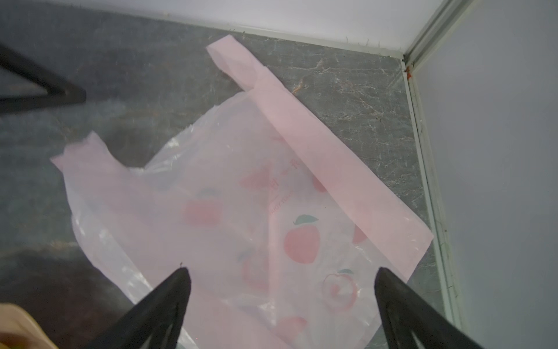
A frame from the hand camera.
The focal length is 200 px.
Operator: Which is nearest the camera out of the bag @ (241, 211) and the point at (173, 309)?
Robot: That would be the point at (173, 309).
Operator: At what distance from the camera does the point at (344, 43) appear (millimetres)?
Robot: Roughly 409 millimetres from the viewpoint.
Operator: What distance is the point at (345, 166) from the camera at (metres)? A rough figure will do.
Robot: 0.33 metres.
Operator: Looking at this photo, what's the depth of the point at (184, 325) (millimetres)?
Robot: It's roughly 237 millimetres from the lens.
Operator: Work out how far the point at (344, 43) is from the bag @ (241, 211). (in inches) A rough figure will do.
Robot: Around 15 inches.
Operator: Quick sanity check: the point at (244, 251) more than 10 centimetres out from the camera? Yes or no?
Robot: yes
